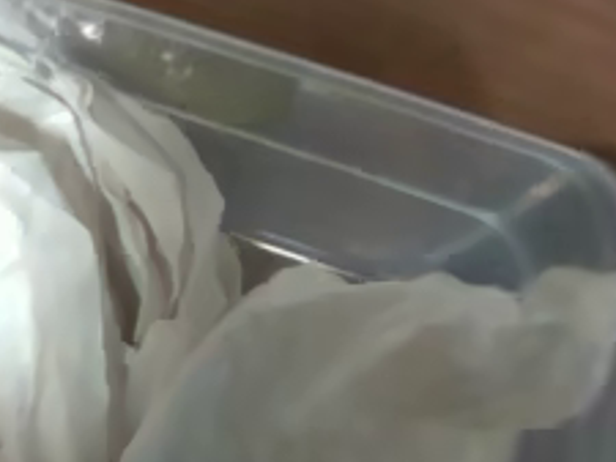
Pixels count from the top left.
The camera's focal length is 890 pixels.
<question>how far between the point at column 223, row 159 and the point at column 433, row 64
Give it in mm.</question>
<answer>Roughly 116 millimeters.</answer>
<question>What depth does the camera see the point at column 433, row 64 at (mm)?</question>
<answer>Approximately 329 millimeters.</answer>
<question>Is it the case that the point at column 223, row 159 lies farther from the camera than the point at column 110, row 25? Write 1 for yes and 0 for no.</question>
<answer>1</answer>
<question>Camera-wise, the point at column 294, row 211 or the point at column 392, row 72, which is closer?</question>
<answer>The point at column 294, row 211 is closest.</answer>
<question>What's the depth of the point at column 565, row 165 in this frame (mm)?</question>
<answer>208 millimeters from the camera.</answer>
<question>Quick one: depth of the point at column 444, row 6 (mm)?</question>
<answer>I'd say 338 millimeters.</answer>
